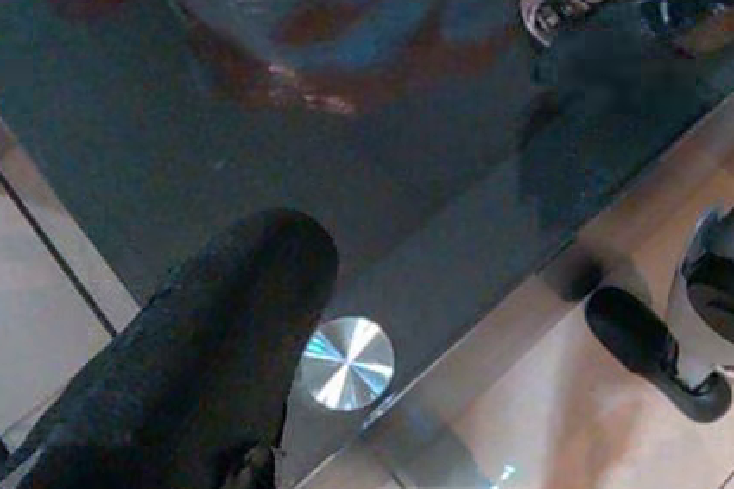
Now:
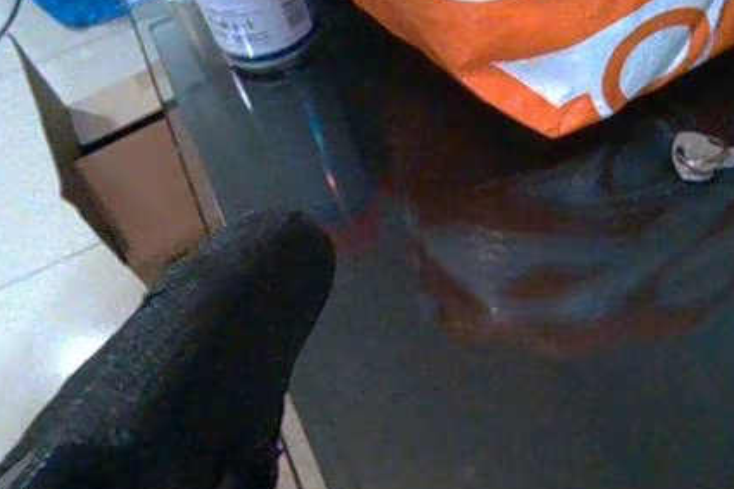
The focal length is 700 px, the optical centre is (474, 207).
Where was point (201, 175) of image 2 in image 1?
out of view
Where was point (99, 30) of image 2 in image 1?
out of view
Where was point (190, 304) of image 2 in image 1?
on the gripper
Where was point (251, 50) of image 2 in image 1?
out of view
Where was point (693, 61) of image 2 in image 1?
out of view
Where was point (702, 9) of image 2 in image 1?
out of view
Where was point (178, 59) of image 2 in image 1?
out of view
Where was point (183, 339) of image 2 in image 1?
on the gripper
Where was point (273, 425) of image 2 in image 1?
on the gripper
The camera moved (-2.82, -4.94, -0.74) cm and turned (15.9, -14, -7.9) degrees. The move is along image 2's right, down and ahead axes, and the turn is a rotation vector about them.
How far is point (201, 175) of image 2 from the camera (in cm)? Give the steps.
Same point in image 1: out of view, so can't triangulate
Depth: about 37.3 cm
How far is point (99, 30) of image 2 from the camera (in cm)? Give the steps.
Same point in image 1: out of view, so can't triangulate
Depth: about 129.6 cm
